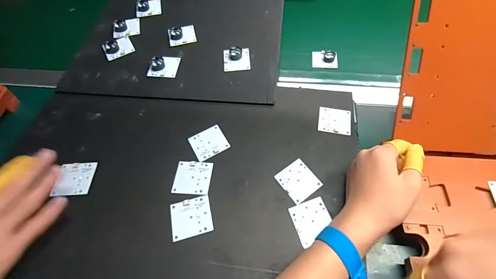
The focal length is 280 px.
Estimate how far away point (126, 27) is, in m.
0.52
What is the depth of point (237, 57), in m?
0.48
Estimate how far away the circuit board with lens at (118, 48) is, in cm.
51.0
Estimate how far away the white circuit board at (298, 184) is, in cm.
36.8
